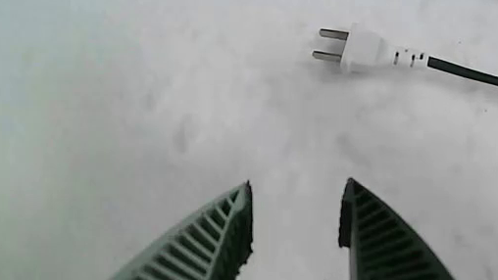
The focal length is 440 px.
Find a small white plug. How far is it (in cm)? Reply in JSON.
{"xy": [367, 52], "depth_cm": 18.2}
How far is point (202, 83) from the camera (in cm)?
19.3
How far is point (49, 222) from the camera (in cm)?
18.0
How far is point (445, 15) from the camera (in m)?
0.193
